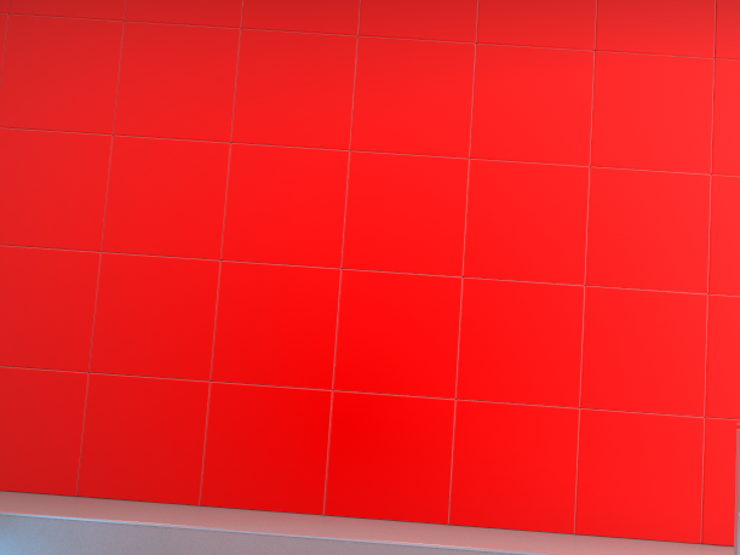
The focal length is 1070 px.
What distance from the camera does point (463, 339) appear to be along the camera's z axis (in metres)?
4.39

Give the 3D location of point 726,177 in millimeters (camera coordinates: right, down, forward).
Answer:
(1470, -413, 4506)

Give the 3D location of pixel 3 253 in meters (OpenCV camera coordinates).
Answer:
(-1.52, -0.10, 4.40)

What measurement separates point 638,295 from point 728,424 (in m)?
0.62

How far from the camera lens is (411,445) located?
433cm

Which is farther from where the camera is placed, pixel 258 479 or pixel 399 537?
pixel 258 479

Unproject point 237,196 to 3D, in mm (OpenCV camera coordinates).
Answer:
(-550, -335, 4454)

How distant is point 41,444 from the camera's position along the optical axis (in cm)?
430

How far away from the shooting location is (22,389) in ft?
14.2

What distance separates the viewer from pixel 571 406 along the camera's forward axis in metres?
4.37

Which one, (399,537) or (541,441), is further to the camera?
(541,441)

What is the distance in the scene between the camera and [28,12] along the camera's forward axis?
4544 mm

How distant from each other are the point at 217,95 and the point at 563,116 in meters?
1.46

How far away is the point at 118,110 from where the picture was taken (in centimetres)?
449

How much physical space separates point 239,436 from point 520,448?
1133 millimetres

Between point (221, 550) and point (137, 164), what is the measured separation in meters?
1.75

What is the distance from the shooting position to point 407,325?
440cm

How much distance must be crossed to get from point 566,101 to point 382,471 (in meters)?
1.72

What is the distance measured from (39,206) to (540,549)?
2.43 m

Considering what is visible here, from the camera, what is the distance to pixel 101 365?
4.35 metres

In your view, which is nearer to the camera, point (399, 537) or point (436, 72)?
point (399, 537)
